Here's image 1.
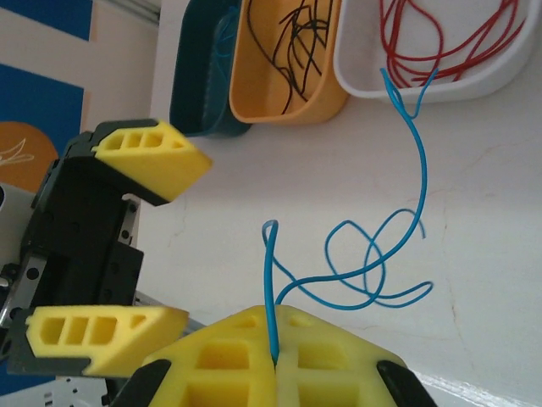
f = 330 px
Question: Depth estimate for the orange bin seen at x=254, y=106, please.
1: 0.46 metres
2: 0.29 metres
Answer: 1: 0.46 metres

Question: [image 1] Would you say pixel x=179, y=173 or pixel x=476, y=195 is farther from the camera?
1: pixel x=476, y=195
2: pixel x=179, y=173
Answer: 1: pixel x=476, y=195

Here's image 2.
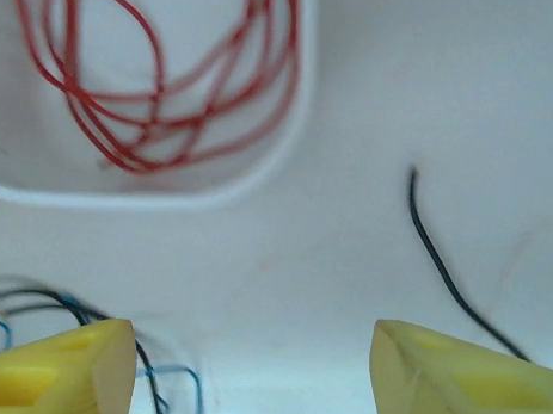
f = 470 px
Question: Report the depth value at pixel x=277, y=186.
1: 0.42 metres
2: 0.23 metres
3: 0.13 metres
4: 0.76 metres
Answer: 2: 0.23 metres

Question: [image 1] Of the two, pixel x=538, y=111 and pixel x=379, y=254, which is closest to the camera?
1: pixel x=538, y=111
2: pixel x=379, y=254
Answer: 1: pixel x=538, y=111

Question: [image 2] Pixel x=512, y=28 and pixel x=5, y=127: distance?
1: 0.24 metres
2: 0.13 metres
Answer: 1: 0.24 metres

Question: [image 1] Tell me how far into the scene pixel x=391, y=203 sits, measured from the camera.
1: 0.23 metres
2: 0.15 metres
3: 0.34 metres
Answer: 3: 0.34 metres

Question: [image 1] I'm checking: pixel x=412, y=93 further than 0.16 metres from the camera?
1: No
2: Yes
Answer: 2: Yes

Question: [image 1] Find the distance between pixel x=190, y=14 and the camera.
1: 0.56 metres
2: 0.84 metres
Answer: 1: 0.56 metres

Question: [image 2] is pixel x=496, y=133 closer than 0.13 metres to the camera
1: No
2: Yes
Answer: 1: No

